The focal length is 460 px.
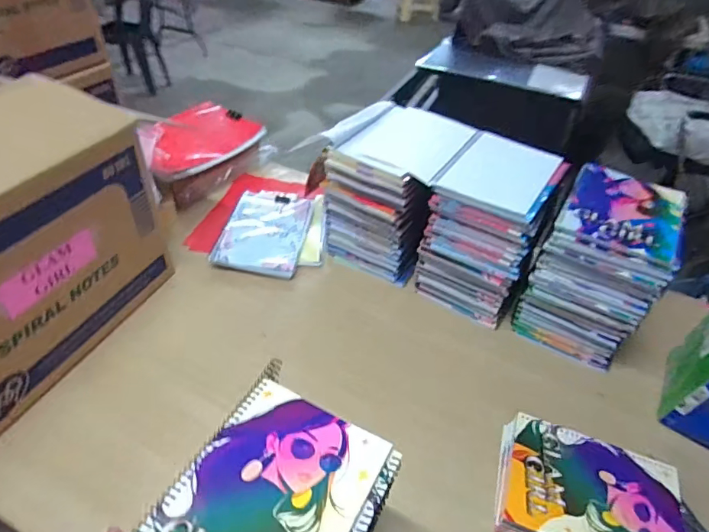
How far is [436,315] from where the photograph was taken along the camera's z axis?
0.84 m

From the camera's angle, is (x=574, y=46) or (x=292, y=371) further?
(x=574, y=46)

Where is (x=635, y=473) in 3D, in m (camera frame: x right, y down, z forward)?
(0.361, 0.267, 0.592)

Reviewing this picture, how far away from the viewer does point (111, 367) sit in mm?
699

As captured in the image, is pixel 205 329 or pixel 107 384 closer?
pixel 107 384

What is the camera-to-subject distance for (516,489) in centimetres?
56.9

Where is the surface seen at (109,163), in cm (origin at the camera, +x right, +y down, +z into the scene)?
(-34.0, -14.2, 64.0)

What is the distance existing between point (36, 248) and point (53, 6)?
2.518ft

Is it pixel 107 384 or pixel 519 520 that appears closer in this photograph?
pixel 519 520

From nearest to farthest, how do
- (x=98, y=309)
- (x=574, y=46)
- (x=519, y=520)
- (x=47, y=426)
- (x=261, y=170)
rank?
(x=519, y=520) → (x=47, y=426) → (x=98, y=309) → (x=261, y=170) → (x=574, y=46)

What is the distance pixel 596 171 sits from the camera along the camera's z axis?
772 millimetres

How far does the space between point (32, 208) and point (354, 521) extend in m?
0.51

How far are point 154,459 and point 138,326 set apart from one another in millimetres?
239

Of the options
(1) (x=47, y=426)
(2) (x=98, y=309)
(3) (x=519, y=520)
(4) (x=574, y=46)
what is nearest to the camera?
(3) (x=519, y=520)

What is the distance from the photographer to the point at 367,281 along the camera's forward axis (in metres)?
0.91

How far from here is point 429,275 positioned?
2.718 ft

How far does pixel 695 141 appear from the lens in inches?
83.50

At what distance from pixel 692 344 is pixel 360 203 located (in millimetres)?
571

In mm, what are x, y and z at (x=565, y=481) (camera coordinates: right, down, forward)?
(264, 269, 575)

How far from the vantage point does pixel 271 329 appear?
0.79 meters

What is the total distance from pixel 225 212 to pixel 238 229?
10.2 cm

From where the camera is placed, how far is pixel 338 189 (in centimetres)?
83.1

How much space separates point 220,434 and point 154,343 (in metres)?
0.37
